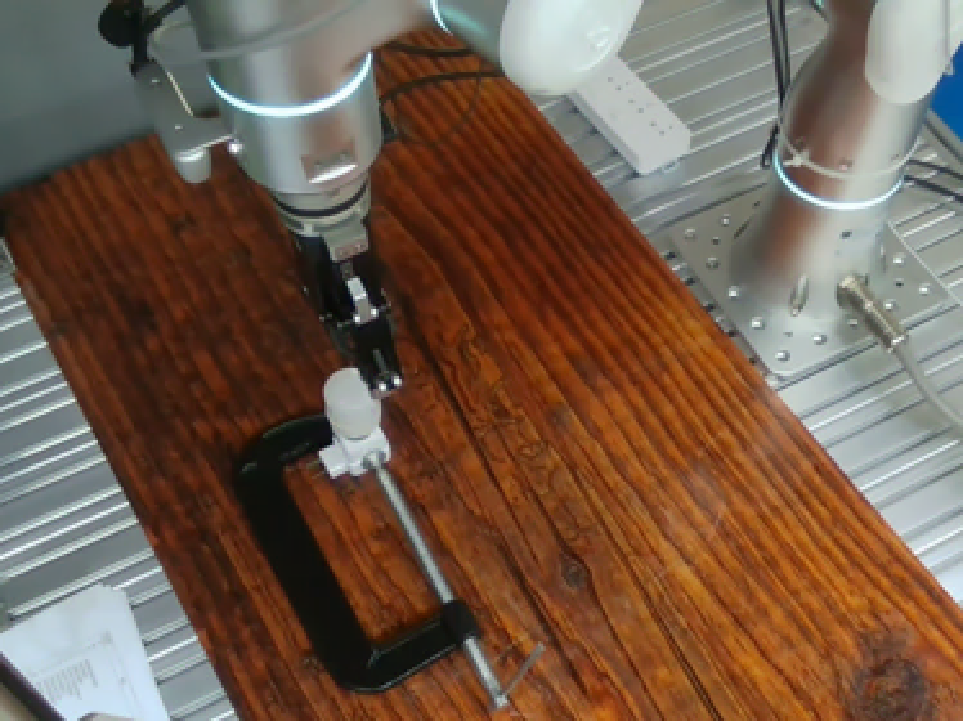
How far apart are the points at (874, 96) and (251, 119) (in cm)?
53.4
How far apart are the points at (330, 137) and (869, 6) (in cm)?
44.7
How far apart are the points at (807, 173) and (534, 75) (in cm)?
49.5
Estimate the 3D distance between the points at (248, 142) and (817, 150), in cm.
54.1
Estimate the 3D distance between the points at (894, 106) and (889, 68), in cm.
5.3
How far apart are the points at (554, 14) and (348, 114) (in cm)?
16.1
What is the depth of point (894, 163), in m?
1.074
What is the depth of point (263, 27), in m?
0.652
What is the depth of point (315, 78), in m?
0.692
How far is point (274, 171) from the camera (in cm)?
75.4
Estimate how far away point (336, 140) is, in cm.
73.9
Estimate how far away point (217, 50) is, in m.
0.676
